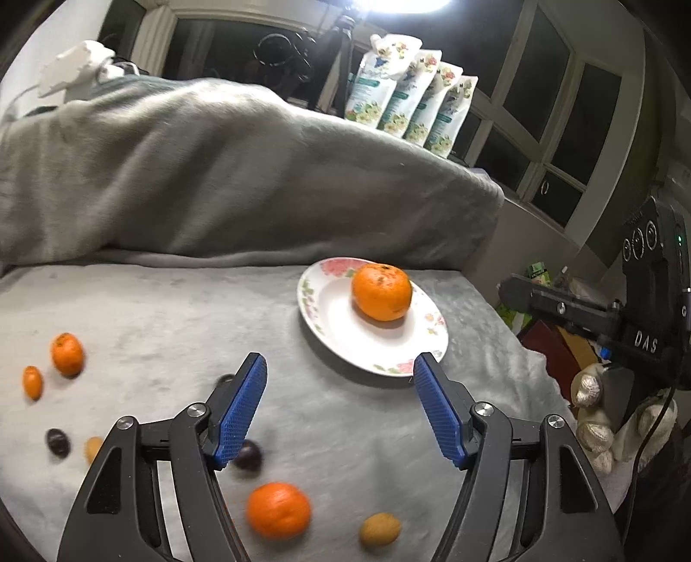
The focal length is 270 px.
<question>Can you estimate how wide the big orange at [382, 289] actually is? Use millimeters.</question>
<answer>Around 68 mm across.</answer>
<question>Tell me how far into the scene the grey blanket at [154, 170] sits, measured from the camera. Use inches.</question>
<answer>About 7.8 in from the camera.</answer>
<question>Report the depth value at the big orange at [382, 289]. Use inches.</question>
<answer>Close to 11.0 in.</answer>
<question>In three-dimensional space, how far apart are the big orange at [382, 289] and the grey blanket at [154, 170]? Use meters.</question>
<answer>About 0.271 m apart.</answer>
